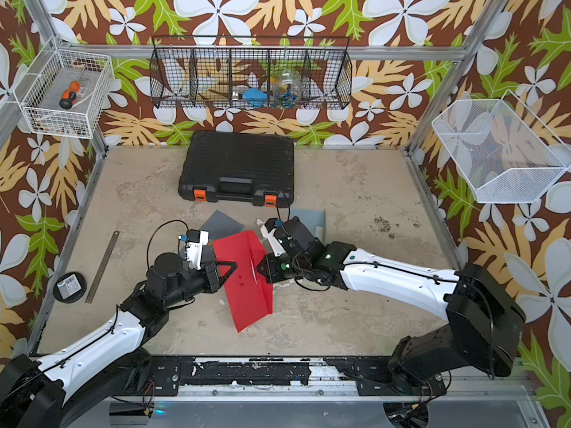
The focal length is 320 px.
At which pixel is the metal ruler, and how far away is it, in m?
(96, 280), 0.911 m
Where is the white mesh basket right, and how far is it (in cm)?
(505, 153), 82.5 cm
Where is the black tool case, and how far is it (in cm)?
(238, 167), 106.1 cm
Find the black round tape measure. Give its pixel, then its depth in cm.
(70, 286), 87.9 cm
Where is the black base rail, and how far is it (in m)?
(164, 376), 0.757 m
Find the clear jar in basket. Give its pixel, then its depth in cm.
(287, 86), 99.7 cm
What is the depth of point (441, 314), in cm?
47.0
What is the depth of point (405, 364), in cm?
63.3
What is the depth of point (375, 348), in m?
0.803
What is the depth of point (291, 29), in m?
0.916
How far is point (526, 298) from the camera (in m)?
0.759
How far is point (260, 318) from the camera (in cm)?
82.2
